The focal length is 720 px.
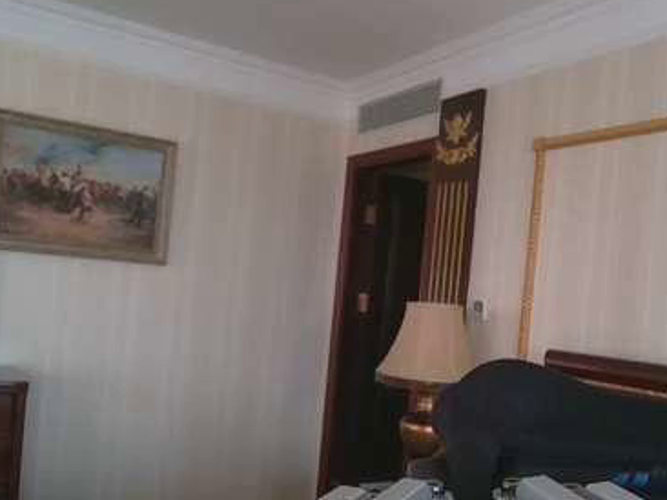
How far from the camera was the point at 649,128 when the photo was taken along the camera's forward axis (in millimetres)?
2298

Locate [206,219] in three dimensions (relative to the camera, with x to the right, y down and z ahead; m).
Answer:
(-0.626, -0.143, 3.736)

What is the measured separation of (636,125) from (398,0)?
110.6 centimetres

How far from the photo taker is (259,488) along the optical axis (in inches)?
150.64

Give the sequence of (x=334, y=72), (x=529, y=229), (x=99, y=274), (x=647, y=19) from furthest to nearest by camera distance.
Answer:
(x=334, y=72) → (x=99, y=274) → (x=529, y=229) → (x=647, y=19)

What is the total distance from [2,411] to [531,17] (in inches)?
100.41

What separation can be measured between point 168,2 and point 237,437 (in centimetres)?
211.0

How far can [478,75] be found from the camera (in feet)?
10.29

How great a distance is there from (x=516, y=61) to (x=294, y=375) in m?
2.02

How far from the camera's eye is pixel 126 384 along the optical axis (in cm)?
353.5

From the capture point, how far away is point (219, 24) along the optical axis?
3.43 metres

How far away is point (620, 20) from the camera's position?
246.8cm

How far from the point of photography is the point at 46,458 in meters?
3.36

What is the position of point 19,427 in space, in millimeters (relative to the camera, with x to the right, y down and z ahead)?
(-1202, 691, 2869)

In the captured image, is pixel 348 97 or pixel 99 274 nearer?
pixel 99 274

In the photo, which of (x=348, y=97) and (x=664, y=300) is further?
(x=348, y=97)

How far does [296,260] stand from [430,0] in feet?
5.30

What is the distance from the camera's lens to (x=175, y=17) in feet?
11.15

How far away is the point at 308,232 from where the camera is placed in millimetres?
4007

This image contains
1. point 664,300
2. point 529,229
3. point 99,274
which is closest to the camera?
point 664,300

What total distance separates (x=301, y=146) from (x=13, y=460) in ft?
6.79

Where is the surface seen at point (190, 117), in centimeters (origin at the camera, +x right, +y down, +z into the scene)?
(-69.2, -64.3, 370.4)
